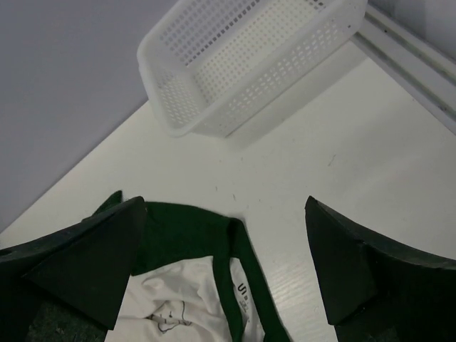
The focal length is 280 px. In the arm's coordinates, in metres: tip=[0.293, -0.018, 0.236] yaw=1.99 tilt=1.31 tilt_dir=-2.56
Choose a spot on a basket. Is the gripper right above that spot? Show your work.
Basket: at (242, 65)
Spot straight below the gripper: (334, 247)
Error right in the picture ≈ -0.120 m
Error up in the picture ≈ 0.330 m
Picture right, in the arm's axes = (cos(yaw), sin(yaw)) = (cos(1.99), sin(1.99)) = (-0.407, 0.913)
Picture up, in the arm's axes = (-sin(yaw), cos(yaw)) = (-0.913, -0.407)
Move = error right × picture right + error up × picture up = -0.120 × (-0.407, 0.913) + 0.330 × (-0.913, -0.407) = (-0.252, -0.244) m
New position = tip + move = (0.293, -0.018) + (-0.252, -0.244) = (0.041, -0.262) m
Distance to move = √((-0.252)² + (-0.244)²) = 0.351 m
Lined up (within 0.02 m)? 0.351 ≥ 0.02, so no
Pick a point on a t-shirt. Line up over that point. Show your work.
T-shirt: at (192, 285)
Spot straight below the gripper: (334, 247)
Error right in the picture ≈ -0.204 m
Error up in the picture ≈ -0.042 m
Picture right, in the arm's axes = (cos(yaw), sin(yaw)) = (cos(1.99), sin(1.99)) = (-0.407, 0.913)
Picture up, in the arm's axes = (-sin(yaw), cos(yaw)) = (-0.913, -0.407)
Move = error right × picture right + error up × picture up = -0.204 × (-0.407, 0.913) + (-0.042) × (-0.913, -0.407) = (0.121, -0.169) m
New position = tip + move = (0.293, -0.018) + (0.121, -0.169) = (0.414, -0.187) m
Distance to move = √(0.121² + (-0.169)²) = 0.208 m
Lined up before the move (within 0.02 m)? 0.208 ≥ 0.02, so no
